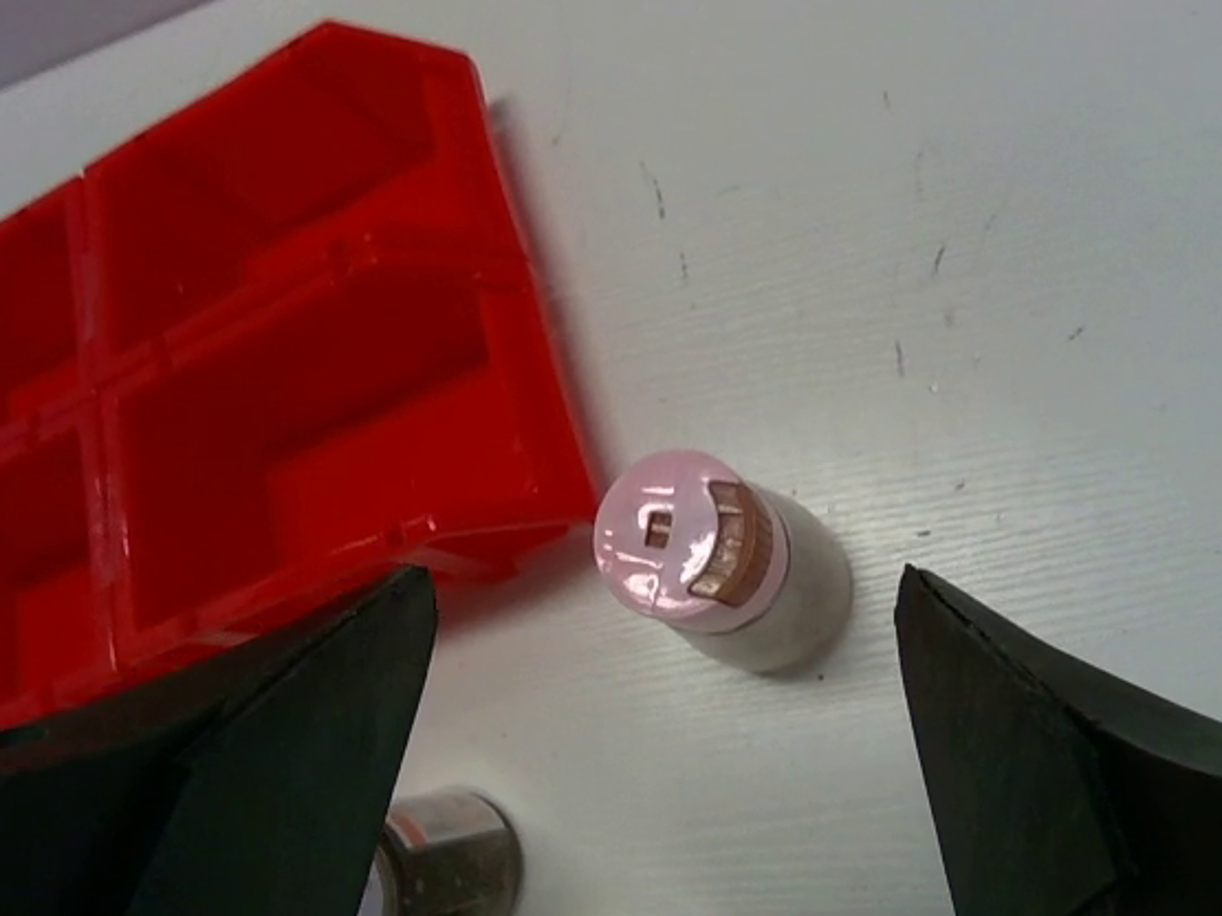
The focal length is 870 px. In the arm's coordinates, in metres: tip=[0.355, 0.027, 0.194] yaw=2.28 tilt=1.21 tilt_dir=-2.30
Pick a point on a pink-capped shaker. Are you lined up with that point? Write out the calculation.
Pink-capped shaker: pixel (707, 553)
Spot straight below the gripper: (840, 677)
Gap right in the image: about -0.015 m
Gap up in the image: about 0.022 m
Image right, in the arm's axes = (cos(yaw), sin(yaw)) = (cos(2.28), sin(2.28)) = (-0.651, 0.759)
Image up, in the arm's axes = (-sin(yaw), cos(yaw)) = (-0.759, -0.651)
Move = gap right * image right + gap up * image up = -0.015 * (-0.651, 0.759) + 0.022 * (-0.759, -0.651) = (-0.007, -0.026) m
Target = tip + move = (0.355, 0.027) + (-0.007, -0.026) = (0.348, 0.001) m
Length of the move = sqrt((-0.007)^2 + (-0.026)^2) = 0.027 m
Lined up (within 0.02 m)? 0.027 >= 0.02, so no
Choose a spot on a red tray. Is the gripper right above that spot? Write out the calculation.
Red tray: pixel (276, 377)
Spot straight below the gripper: (840, 677)
Gap right in the image: about -0.227 m
Gap up in the image: about 0.125 m
Image right, in the arm's axes = (cos(yaw), sin(yaw)) = (cos(2.28), sin(2.28)) = (-0.651, 0.759)
Image up, in the arm's axes = (-sin(yaw), cos(yaw)) = (-0.759, -0.651)
Move = gap right * image right + gap up * image up = -0.227 * (-0.651, 0.759) + 0.125 * (-0.759, -0.651) = (0.053, -0.254) m
Target = tip + move = (0.355, 0.027) + (0.053, -0.254) = (0.408, -0.227) m
Length of the move = sqrt(0.053^2 + (-0.254)^2) = 0.259 m
Lined up (within 0.02 m)? 0.259 >= 0.02, so no
